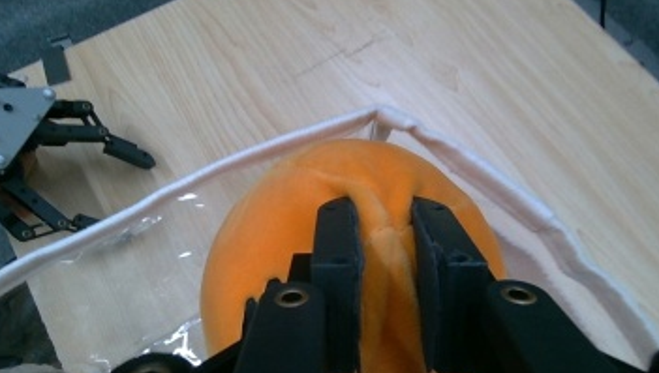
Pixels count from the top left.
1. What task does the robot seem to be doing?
Moving a soft toy into or out of a clear bag
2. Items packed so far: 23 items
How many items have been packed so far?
23 items
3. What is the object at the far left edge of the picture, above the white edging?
It is another robot gripper with black jointed fingers and a grey plate.
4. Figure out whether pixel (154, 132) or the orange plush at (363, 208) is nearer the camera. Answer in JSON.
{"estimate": "orange plush at (363, 208)"}
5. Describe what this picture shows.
A black gripper pinches a soft orange object by a clear bag with white edging on a light wooden table, with another robot gripper off to the left.
